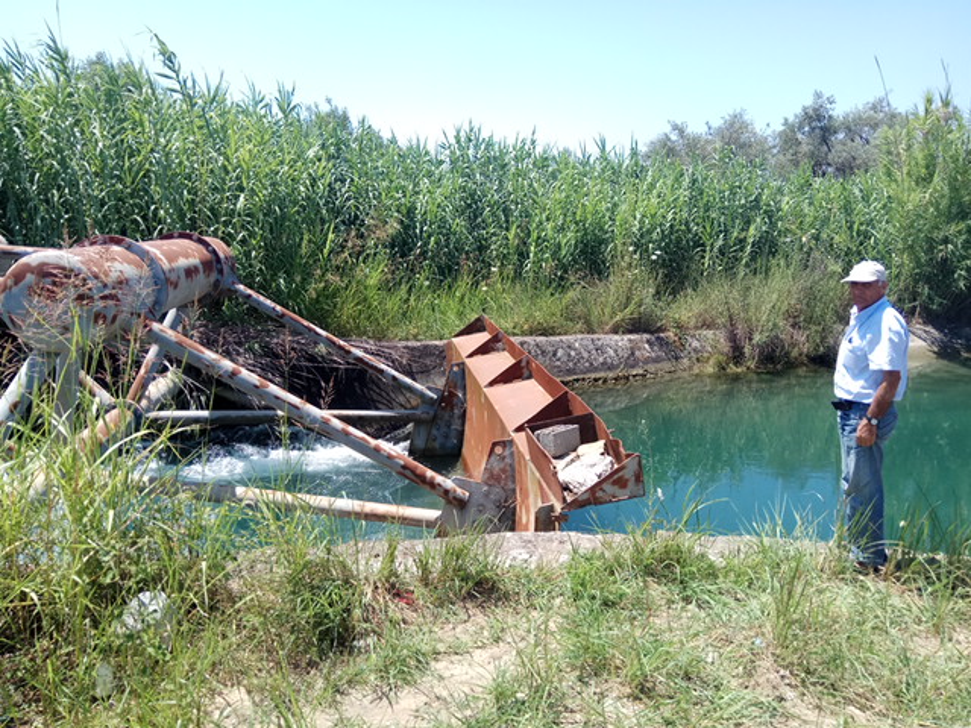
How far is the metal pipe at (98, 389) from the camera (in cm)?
462.7
